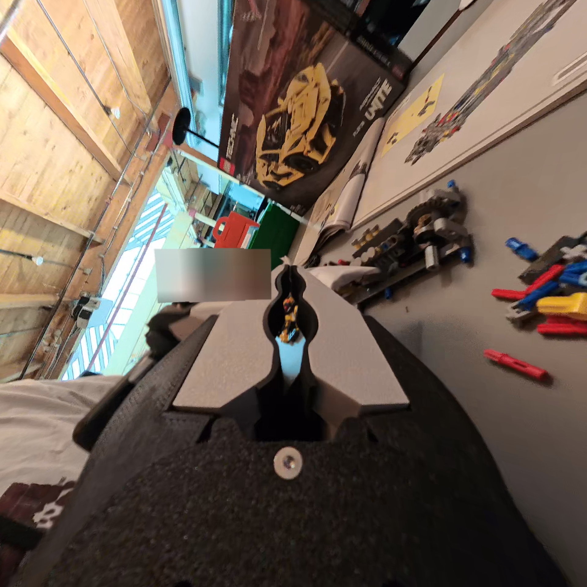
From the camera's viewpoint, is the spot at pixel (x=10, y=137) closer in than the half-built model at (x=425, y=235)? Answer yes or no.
No

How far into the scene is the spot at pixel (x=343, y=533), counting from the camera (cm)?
4.1 cm or so.

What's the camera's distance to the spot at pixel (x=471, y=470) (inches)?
That's 2.0 in.

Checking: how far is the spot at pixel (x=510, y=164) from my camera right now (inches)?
It's roughly 6.0 in from the lens.

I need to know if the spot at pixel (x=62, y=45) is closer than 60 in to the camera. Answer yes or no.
No

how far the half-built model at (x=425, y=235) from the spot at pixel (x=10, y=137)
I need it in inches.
About 172.1 in apart.

